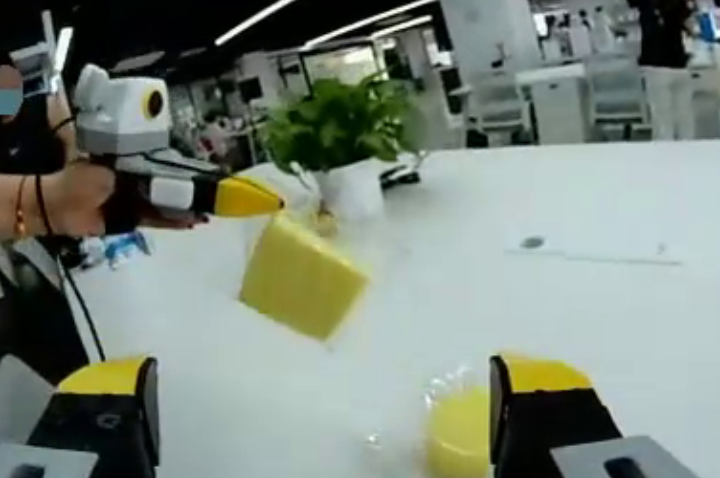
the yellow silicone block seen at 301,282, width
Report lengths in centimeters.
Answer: 8.6 cm
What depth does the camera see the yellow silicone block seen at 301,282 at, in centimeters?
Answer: 29.7 cm
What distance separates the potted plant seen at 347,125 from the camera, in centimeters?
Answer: 85.8 cm
